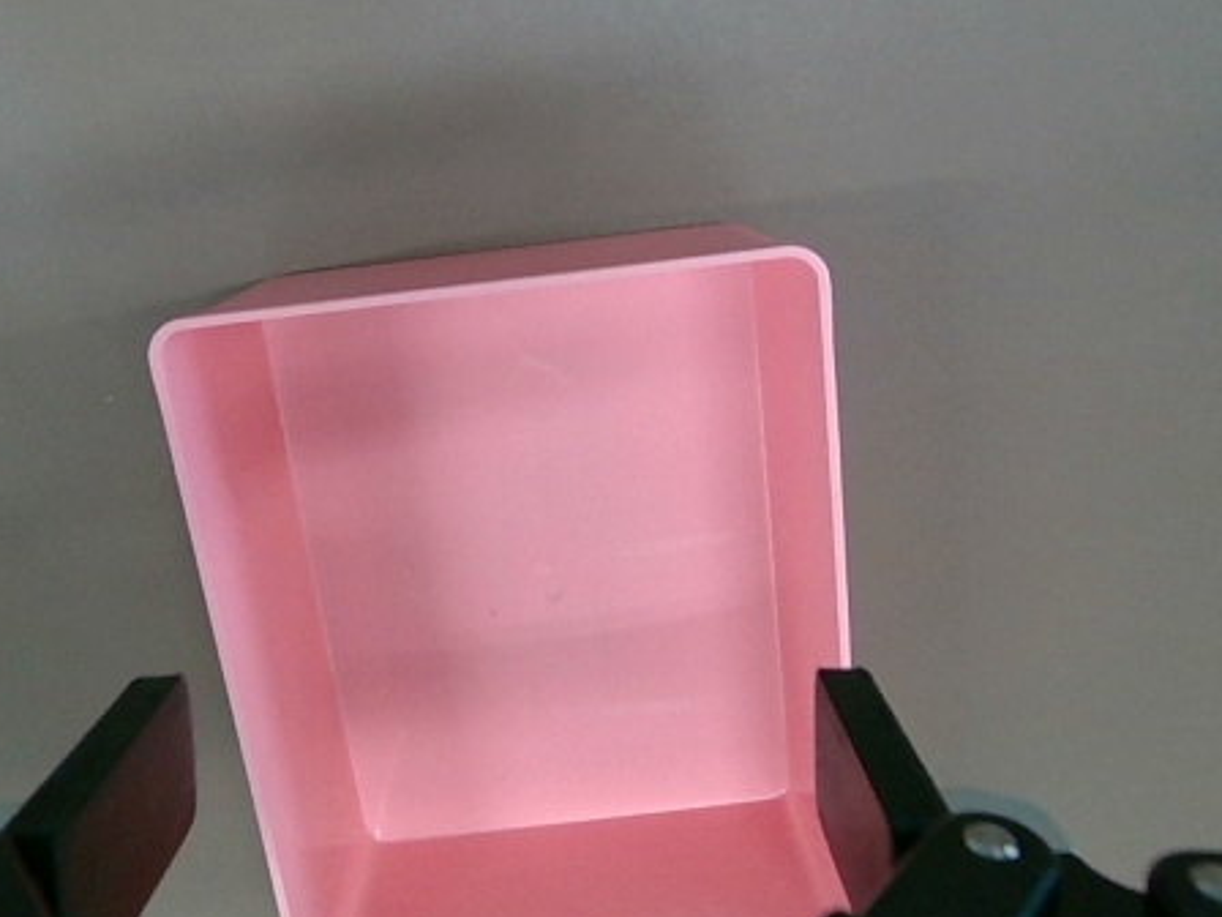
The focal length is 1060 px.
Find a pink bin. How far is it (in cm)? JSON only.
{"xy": [800, 465], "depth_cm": 42.7}
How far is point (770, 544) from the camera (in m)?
0.499
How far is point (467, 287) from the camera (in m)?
0.374
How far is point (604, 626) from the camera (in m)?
0.511
